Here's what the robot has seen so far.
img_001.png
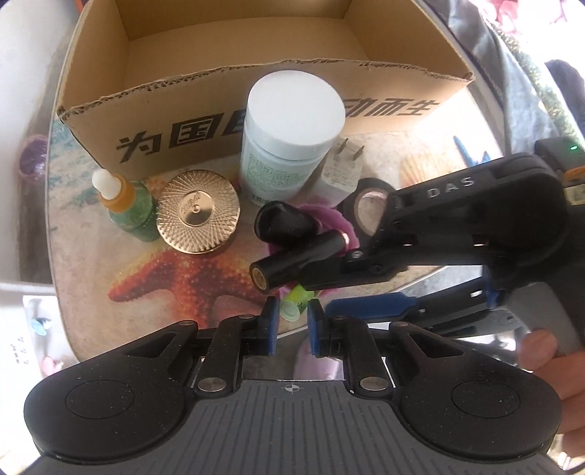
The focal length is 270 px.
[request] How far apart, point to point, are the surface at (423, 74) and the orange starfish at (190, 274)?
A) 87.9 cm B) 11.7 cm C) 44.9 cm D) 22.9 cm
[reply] D
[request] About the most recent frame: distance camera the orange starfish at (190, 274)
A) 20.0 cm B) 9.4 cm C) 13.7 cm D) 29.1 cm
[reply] A
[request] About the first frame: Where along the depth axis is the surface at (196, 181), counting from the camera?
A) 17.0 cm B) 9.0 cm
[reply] A
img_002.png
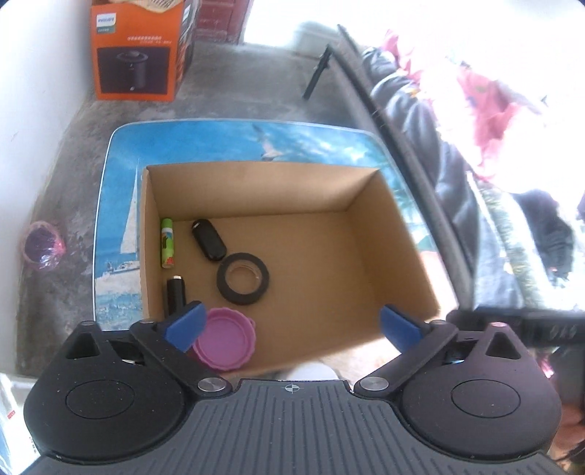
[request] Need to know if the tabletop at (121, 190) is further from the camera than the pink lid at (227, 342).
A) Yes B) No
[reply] A
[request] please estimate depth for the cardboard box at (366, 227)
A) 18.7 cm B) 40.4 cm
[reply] B
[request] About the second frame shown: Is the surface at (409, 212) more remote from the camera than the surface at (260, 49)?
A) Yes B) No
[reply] B
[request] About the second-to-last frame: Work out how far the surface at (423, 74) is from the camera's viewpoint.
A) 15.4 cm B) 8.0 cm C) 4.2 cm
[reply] A
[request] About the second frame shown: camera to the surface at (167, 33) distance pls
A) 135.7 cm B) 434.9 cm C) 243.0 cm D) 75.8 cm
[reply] D
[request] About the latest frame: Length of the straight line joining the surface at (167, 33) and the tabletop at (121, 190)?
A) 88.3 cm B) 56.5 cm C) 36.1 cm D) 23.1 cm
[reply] A
